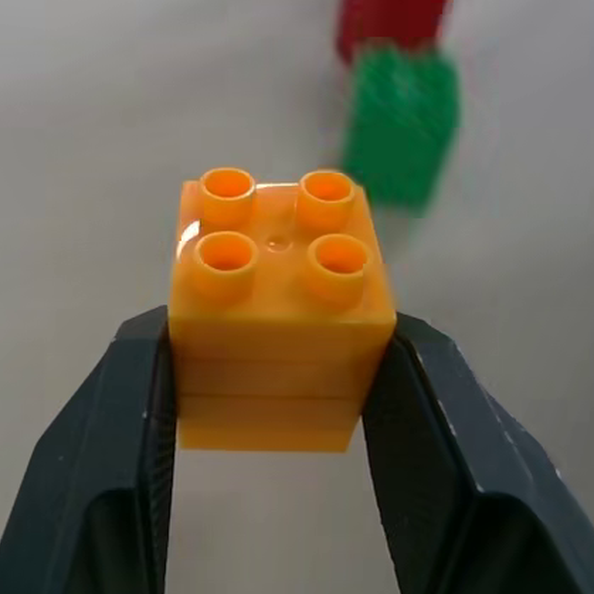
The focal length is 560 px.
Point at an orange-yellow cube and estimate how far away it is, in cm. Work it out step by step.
Position in the image: (285, 318)
Edges: (169, 308), (394, 311)
Size in the image = sqrt((394 - 169)^2 + (311 - 308)^2) = 225 px
Physical size ≈ 3.3 cm
Depth = focal length * physical size / size in the image = 560 * 3.3 / 225 = 8.2 cm
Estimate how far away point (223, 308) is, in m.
0.080
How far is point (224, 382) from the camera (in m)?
0.088
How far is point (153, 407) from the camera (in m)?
0.069
